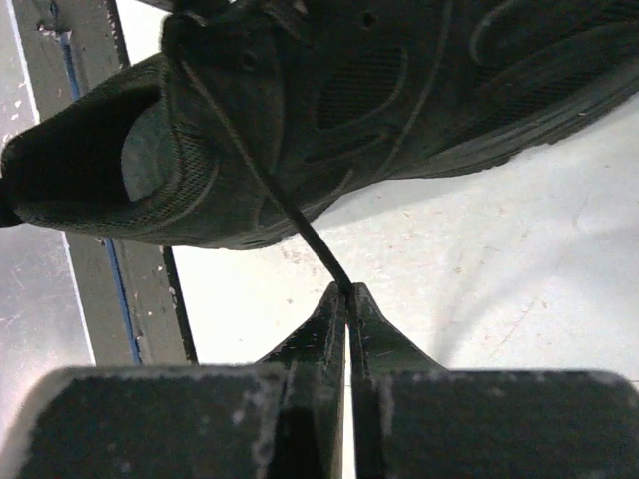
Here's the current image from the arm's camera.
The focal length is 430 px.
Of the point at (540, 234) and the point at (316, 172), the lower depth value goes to the point at (316, 172).
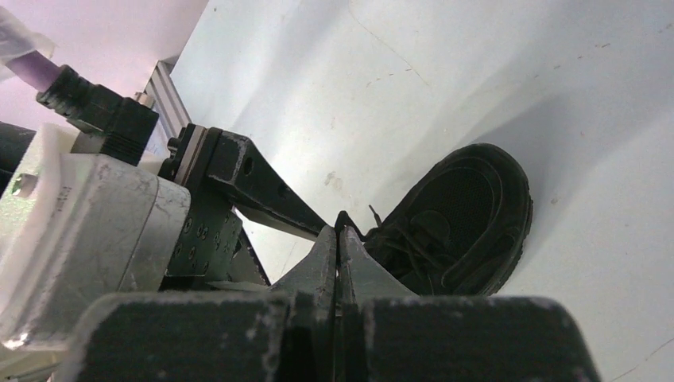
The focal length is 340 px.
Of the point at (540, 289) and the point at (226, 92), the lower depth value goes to the point at (540, 289).
